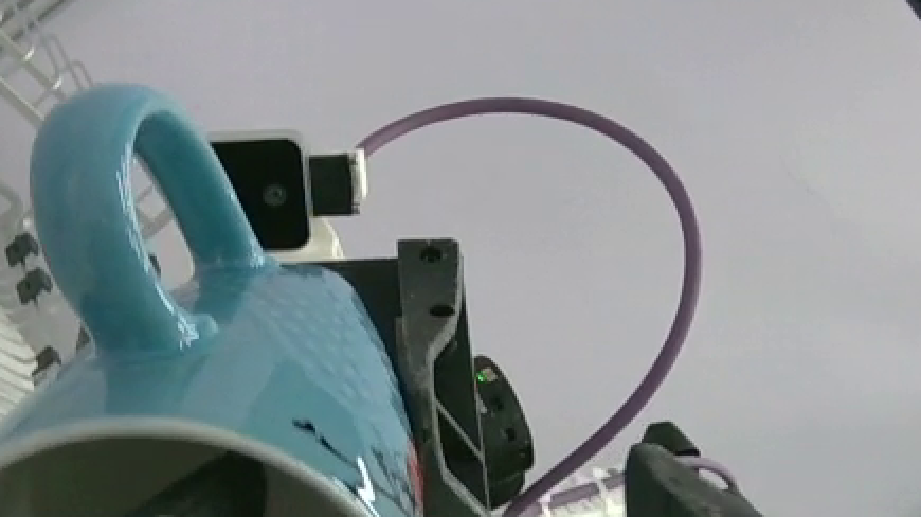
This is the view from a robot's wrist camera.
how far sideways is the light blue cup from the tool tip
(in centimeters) 2.9 left
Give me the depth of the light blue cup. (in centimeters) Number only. 13.4
